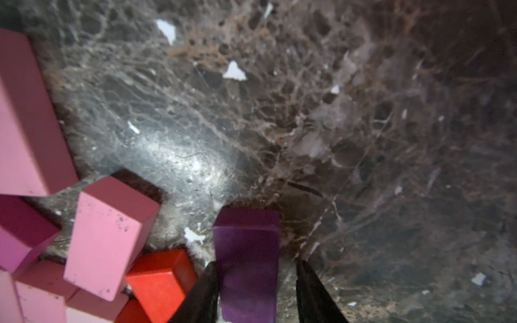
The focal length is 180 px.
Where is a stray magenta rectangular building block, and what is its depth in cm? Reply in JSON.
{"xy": [246, 230], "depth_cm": 7.6}
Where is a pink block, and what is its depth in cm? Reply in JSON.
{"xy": [45, 293], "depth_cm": 10.6}
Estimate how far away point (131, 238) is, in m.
0.085
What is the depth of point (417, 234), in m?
0.086
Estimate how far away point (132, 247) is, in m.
0.087
